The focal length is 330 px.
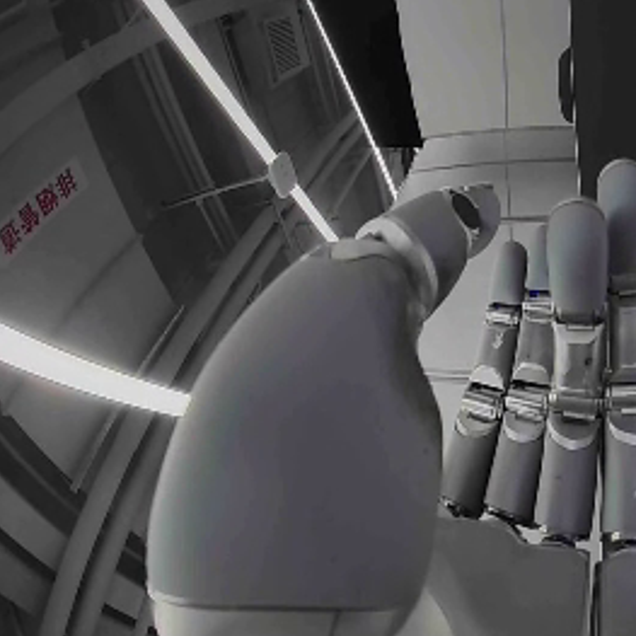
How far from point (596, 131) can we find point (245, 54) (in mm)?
3644

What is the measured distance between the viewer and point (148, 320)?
2.379m

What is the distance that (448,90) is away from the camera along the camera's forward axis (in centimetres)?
157.3

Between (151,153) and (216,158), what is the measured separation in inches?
25.64

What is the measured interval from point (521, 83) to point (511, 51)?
16.6 cm

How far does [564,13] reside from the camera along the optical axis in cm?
96.5

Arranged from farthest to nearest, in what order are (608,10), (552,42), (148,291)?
(148,291) → (552,42) → (608,10)

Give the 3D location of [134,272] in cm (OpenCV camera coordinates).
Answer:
(-133.8, -25.7, 226.9)

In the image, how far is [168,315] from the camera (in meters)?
2.542

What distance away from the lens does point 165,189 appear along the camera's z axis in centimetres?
278.9

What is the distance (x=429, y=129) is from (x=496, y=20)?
0.703m

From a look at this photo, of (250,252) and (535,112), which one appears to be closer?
(535,112)

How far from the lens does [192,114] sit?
2888 millimetres

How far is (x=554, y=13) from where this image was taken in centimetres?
99.5

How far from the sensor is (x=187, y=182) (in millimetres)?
2989

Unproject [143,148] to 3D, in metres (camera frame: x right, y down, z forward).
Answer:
(-1.541, -1.113, 2.593)

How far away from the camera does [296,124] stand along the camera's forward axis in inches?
166.85

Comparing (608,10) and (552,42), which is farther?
(552,42)

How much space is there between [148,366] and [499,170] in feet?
9.212

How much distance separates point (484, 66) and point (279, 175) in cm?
129.4

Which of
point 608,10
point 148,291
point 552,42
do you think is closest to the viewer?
point 608,10

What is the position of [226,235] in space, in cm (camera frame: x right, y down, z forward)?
(-88.8, -61.2, 313.4)

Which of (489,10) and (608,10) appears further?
(489,10)
